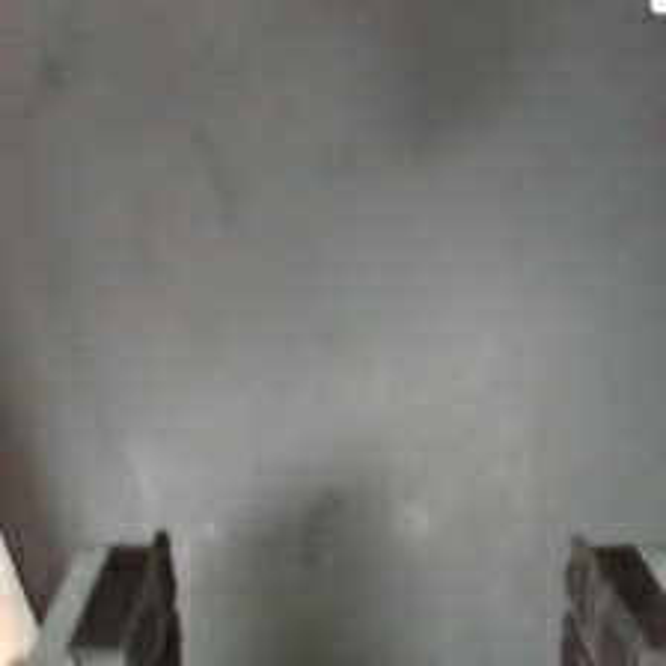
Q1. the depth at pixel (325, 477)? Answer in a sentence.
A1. Pixel (325, 477) sits 144 mm from the camera.

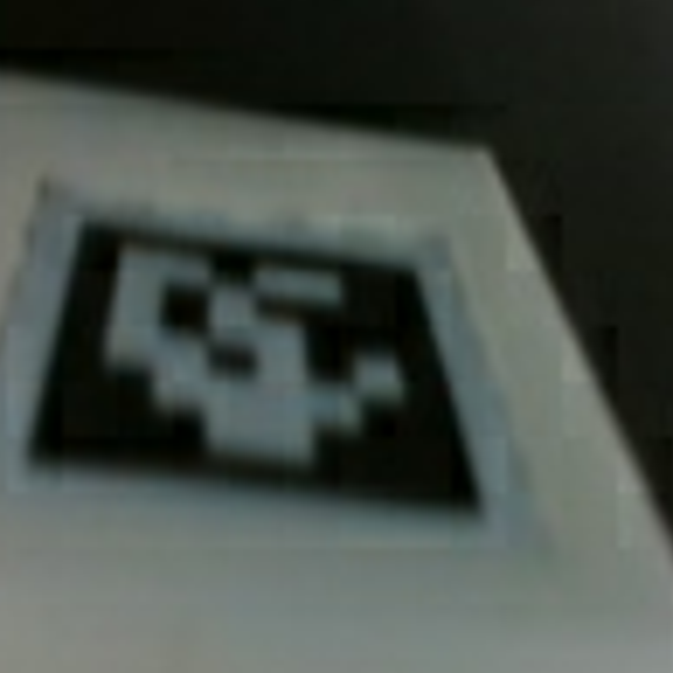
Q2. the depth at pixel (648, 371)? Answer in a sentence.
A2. Pixel (648, 371) sits 88 mm from the camera.

